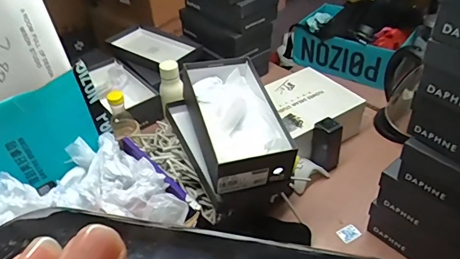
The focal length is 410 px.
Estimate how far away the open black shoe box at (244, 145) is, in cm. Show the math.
Opposite edges: (192, 62), (265, 206)
Real span ≈ 34.0 cm
Span in pixels = √((265 - 192)² + (206 - 62)²) = 161 px
Depth = focal length · real span / span in pixels = 410 · 34.0 / 161 = 86.6 cm
